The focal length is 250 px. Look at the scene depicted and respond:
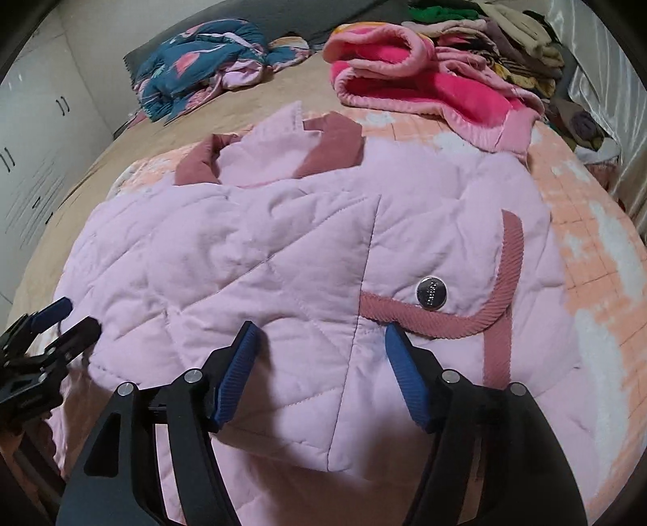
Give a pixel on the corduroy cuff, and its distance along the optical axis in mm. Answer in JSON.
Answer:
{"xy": [502, 299], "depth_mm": 84}

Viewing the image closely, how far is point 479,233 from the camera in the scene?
0.097 m

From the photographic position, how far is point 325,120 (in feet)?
0.898

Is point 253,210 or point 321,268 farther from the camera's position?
point 253,210

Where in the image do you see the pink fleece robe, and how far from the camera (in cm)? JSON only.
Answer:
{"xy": [425, 77], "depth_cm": 33.2}

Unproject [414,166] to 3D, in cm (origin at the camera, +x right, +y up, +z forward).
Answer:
(6.9, 7.4, 16.5)

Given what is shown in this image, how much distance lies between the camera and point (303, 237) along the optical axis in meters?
0.120

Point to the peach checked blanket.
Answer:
(595, 251)

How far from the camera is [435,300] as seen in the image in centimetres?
9.5

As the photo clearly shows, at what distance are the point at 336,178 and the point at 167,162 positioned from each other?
1.443 ft

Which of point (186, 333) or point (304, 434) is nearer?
point (304, 434)

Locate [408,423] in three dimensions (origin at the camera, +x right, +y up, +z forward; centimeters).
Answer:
(3.3, -6.0, 7.7)

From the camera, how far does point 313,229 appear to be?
0.121m

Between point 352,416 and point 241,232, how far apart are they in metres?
0.103

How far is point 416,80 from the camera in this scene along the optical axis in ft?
1.126

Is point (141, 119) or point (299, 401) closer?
point (299, 401)

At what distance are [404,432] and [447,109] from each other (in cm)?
42.3

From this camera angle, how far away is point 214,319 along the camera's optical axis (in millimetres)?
104

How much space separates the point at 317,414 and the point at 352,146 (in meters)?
0.235

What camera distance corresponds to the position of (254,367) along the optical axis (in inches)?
3.74
